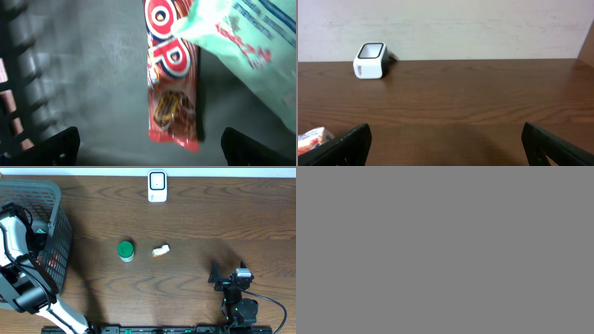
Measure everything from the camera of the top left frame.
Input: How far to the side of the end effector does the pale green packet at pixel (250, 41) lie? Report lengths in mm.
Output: right by 66 mm
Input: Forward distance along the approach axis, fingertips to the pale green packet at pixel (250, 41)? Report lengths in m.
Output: 0.027 m
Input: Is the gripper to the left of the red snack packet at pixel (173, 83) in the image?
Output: yep
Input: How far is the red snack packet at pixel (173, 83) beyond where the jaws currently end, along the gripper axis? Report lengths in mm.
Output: 43 mm
